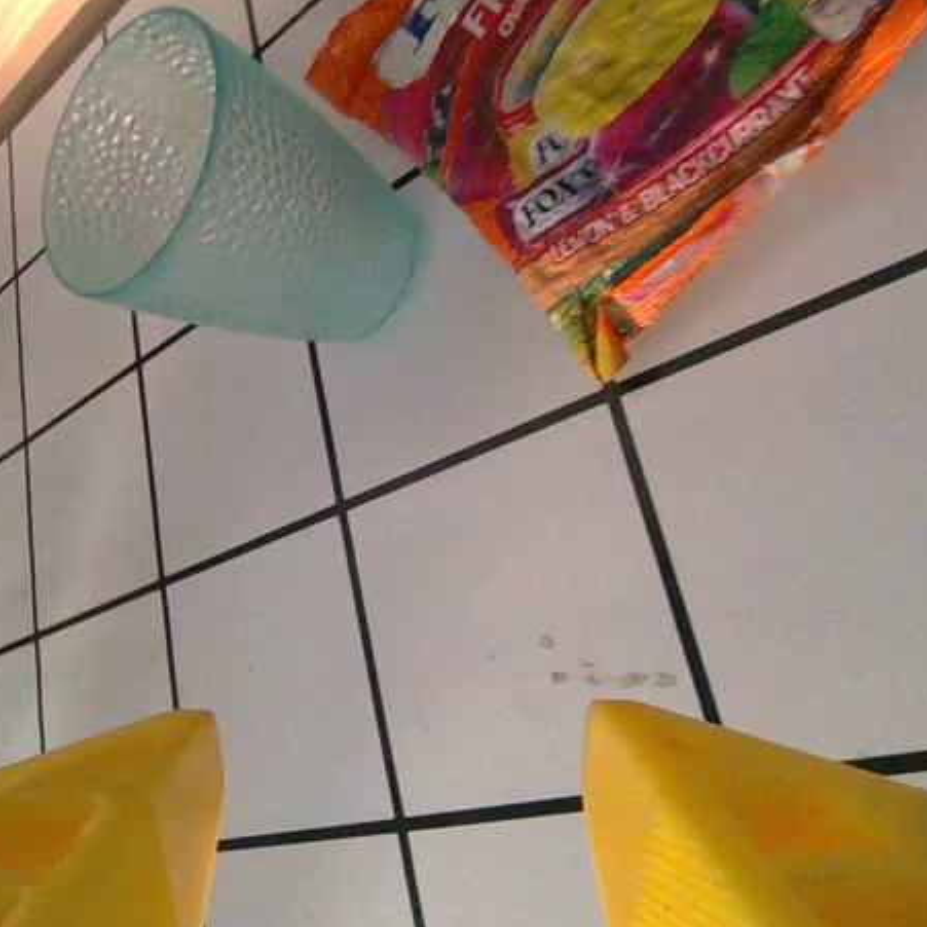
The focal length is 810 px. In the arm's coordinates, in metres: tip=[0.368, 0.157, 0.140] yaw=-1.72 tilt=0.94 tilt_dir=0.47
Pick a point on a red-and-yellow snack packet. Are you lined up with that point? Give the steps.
Red-and-yellow snack packet: at (669, 93)
Going straight down, the gripper lands at: (741, 698)
Gap right in the image: about 0.012 m, ignoring height (the point only appears left of the landing spot because of the viewpoint)
Gap up in the image: about 0.137 m
Image right, in the arm's axes = (cos(yaw), sin(yaw)) = (cos(-1.72), sin(-1.72)) = (-0.149, -0.989)
Image up, in the arm's axes = (-sin(yaw), cos(yaw)) = (0.989, -0.149)
Move = gap right * image right + gap up * image up = 0.012 * (-0.149, -0.989) + 0.137 * (0.989, -0.149) = (0.134, -0.032) m
New position = tip + move = (0.368, 0.157) + (0.134, -0.032) = (0.502, 0.125) m
Length of the move = sqrt(0.134^2 + (-0.032)^2) = 0.138 m
Lined up (within 0.02 m)? 0.138 >= 0.02, so no
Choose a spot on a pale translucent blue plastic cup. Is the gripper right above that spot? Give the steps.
Pale translucent blue plastic cup: at (227, 186)
Going straight down, the gripper lands at: (741, 698)
Gap right in the image: about -0.071 m
Gap up in the image: about 0.118 m
Image right, in the arm's axes = (cos(yaw), sin(yaw)) = (cos(-1.72), sin(-1.72)) = (-0.149, -0.989)
Image up, in the arm's axes = (-sin(yaw), cos(yaw)) = (0.989, -0.149)
Move = gap right * image right + gap up * image up = -0.071 * (-0.149, -0.989) + 0.118 * (0.989, -0.149) = (0.127, 0.053) m
New position = tip + move = (0.368, 0.157) + (0.127, 0.053) = (0.495, 0.210) m
Length of the move = sqrt(0.127^2 + 0.053^2) = 0.138 m
Lined up (within 0.02 m)? 0.138 >= 0.02, so no
